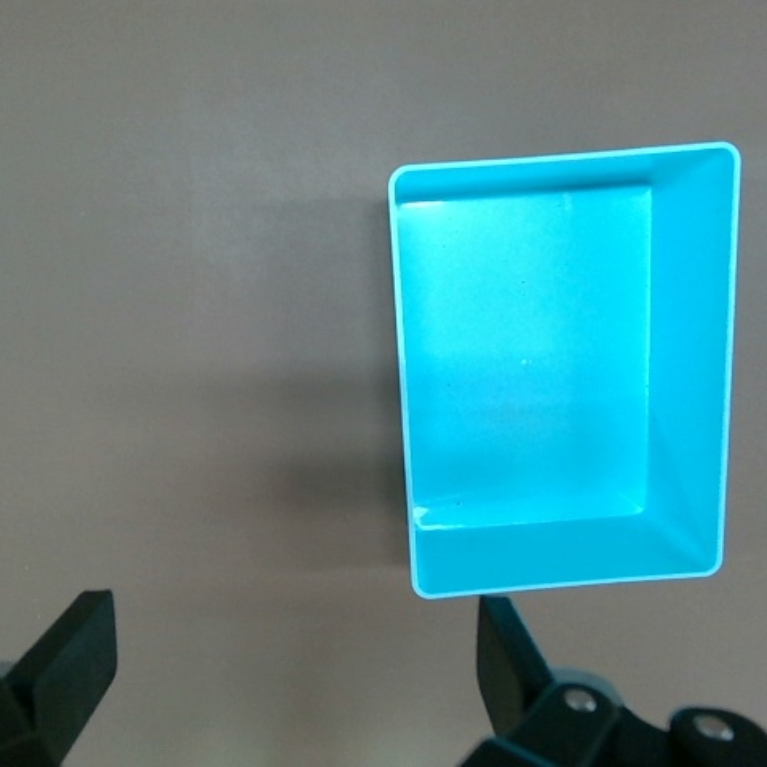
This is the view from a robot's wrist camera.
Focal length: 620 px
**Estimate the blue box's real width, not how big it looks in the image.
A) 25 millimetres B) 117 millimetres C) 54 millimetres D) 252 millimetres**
D

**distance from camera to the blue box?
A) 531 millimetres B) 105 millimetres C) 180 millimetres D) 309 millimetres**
A

